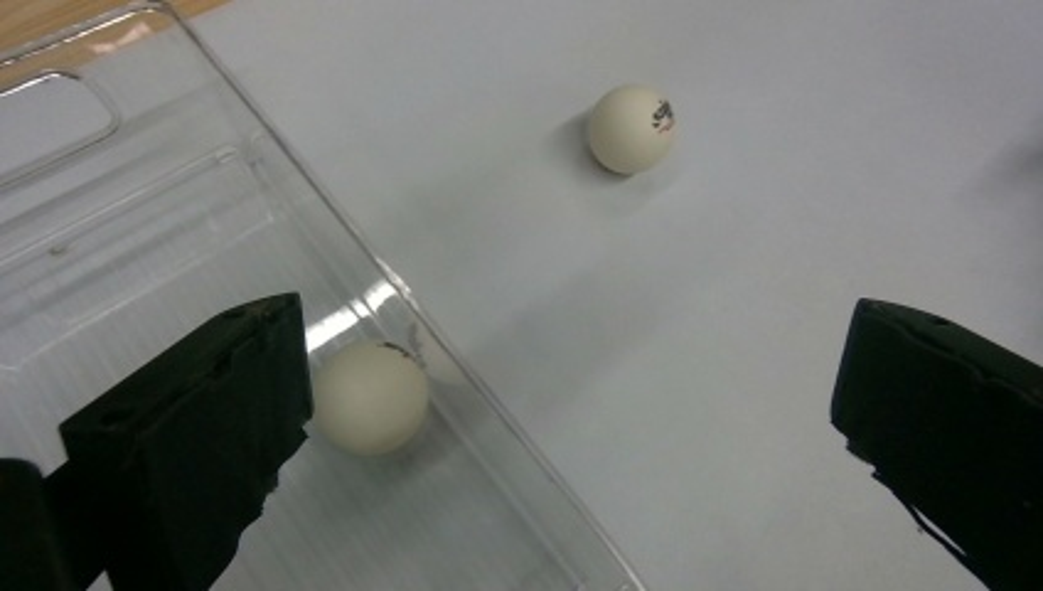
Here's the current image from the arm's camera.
1. How wide is the white ball near (630, 116), for grasping purposes, in cm? Tell me briefly.
Around 3.7 cm, I'd say.
